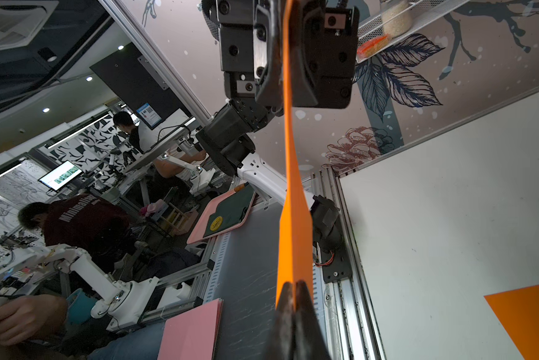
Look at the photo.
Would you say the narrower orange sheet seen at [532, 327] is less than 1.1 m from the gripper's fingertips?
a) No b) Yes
b
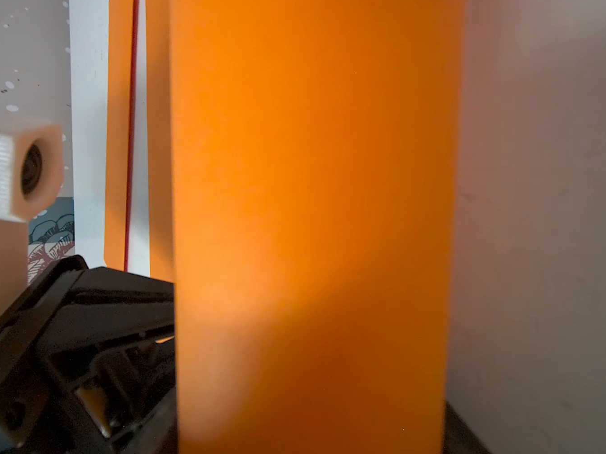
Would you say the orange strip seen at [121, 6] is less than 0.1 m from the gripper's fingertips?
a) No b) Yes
a
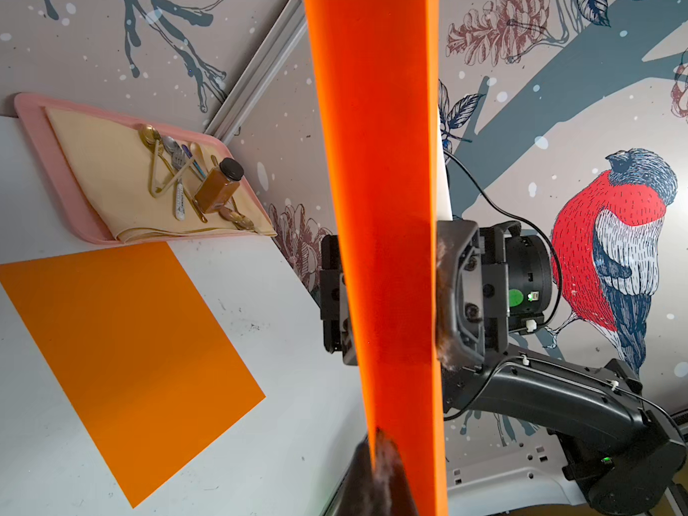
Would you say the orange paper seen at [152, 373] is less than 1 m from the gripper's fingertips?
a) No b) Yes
b
